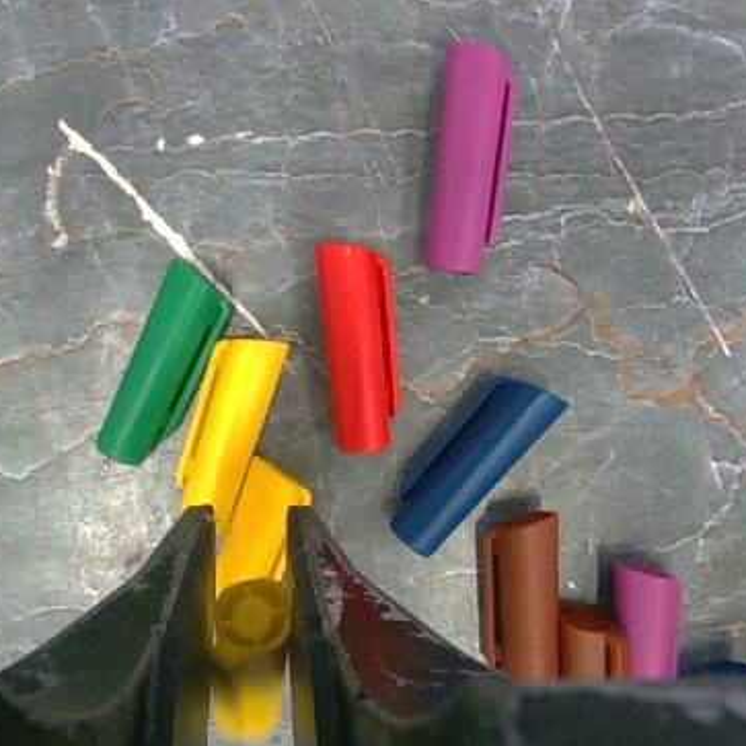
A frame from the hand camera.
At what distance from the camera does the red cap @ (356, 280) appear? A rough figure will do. 15 centimeters
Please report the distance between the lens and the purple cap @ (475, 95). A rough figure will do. 15 centimeters
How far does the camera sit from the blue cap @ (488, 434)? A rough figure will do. 16 centimeters
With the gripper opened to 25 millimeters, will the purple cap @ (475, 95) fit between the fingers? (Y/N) Y
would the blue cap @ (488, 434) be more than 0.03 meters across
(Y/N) N
